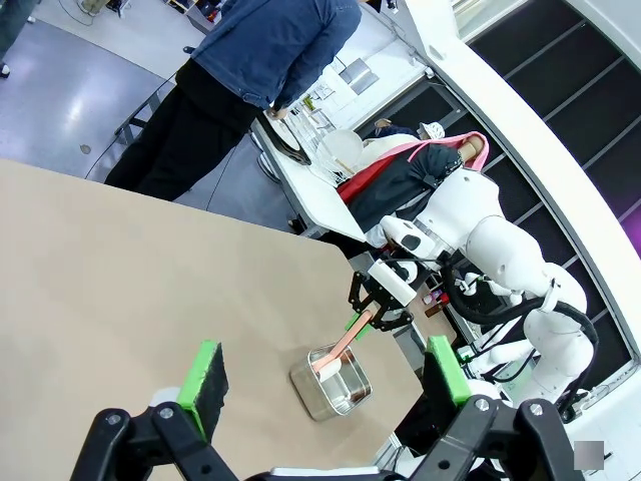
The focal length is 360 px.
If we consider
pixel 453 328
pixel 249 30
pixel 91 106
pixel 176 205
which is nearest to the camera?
pixel 176 205

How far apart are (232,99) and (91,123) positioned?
1.310m

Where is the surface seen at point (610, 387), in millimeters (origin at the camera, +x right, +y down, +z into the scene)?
(3195, 1553, 2856)

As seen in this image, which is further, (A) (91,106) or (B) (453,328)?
(B) (453,328)

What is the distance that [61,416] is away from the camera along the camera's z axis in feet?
0.857

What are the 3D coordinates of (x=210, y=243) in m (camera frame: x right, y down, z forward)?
(-0.205, -0.006, 0.666)

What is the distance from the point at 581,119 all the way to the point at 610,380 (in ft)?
9.949

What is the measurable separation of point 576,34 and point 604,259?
2877mm

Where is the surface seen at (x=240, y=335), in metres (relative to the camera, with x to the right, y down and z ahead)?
(-0.130, 0.147, 0.579)

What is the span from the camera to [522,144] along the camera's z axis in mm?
3704

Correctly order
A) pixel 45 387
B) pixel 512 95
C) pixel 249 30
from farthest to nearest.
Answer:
1. pixel 512 95
2. pixel 249 30
3. pixel 45 387

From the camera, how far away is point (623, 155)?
3021 mm

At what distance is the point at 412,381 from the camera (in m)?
1.068

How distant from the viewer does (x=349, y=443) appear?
2.013 ft

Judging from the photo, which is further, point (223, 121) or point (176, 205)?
point (223, 121)

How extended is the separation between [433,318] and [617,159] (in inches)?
120.45

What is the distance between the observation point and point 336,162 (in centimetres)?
220.5

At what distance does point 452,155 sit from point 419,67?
3383 mm

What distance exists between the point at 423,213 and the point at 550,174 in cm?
390.5

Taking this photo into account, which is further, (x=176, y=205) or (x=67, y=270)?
(x=176, y=205)

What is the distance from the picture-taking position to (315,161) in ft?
6.140

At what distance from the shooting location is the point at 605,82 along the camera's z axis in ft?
10.156

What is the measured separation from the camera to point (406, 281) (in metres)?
0.524
